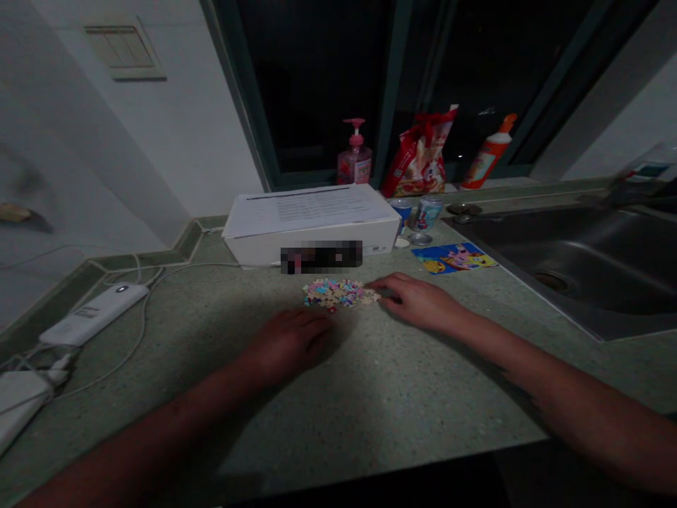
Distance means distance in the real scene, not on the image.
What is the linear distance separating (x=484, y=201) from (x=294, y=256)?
63.0 centimetres

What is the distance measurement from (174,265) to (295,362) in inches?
16.10

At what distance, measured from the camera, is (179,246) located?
50.0cm

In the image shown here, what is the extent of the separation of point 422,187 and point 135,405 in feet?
2.549

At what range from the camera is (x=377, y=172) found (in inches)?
27.55

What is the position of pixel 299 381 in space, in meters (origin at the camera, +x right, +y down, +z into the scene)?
(-0.054, 0.231, 0.299)

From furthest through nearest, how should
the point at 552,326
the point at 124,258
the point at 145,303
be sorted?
the point at 124,258 > the point at 145,303 > the point at 552,326

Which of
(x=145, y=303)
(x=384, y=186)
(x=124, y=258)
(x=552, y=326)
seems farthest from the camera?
(x=384, y=186)

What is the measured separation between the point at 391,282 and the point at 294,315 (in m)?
0.164

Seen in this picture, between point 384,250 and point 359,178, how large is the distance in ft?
0.936

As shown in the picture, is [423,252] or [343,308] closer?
[343,308]

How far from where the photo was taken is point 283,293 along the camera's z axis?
0.424m

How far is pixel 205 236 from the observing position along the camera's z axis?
59.2cm

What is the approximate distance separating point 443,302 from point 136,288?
22.00 inches

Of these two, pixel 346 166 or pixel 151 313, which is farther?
pixel 346 166

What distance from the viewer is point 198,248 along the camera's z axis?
1.807 feet

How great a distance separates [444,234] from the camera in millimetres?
580

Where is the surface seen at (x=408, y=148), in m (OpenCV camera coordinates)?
(0.183, -0.363, 0.579)

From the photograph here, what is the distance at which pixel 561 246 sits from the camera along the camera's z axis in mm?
742

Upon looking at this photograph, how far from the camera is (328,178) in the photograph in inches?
27.97

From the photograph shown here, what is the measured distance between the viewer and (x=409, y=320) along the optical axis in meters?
0.321

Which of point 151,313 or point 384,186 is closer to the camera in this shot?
point 151,313

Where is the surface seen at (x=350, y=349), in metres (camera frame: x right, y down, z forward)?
(0.017, 0.189, 0.332)
